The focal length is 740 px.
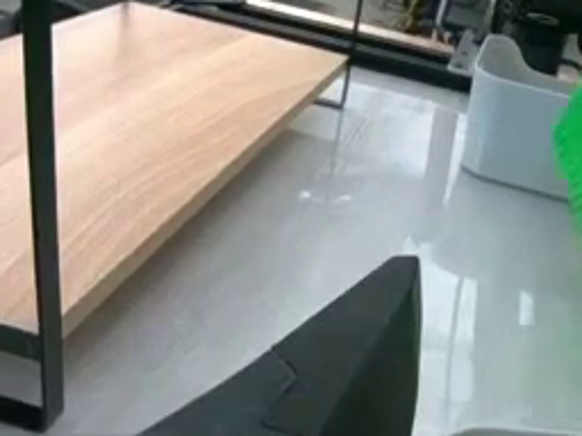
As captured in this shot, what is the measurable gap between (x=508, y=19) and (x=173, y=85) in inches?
14.33

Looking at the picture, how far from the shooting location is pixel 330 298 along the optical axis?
1.398 ft

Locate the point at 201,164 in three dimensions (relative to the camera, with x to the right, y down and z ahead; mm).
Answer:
(-48, -30, 432)

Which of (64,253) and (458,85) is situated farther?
(458,85)

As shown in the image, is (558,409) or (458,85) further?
(458,85)

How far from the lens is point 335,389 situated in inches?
2.69

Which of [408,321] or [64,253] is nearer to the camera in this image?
[408,321]

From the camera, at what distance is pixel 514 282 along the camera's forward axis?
452 mm

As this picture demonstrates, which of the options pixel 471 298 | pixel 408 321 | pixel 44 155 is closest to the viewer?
pixel 408 321

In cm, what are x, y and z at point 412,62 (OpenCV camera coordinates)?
(12.0, -15.5, 72.3)

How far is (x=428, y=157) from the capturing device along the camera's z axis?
1.884ft

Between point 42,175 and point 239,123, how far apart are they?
19.7 cm

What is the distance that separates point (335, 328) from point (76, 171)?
0.35 meters

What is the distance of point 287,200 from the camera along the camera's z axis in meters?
0.51

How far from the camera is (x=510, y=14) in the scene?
2.315ft

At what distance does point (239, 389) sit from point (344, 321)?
1.7 cm

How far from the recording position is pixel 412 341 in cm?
9.3

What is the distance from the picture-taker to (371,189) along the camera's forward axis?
526 mm

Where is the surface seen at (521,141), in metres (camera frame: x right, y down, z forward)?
(0.175, -0.057, 0.541)

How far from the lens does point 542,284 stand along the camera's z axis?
451mm

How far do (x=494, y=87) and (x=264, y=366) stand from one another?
480mm

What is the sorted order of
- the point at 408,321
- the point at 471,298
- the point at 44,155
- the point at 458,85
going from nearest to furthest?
the point at 408,321 → the point at 44,155 → the point at 471,298 → the point at 458,85

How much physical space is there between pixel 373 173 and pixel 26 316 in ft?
0.95
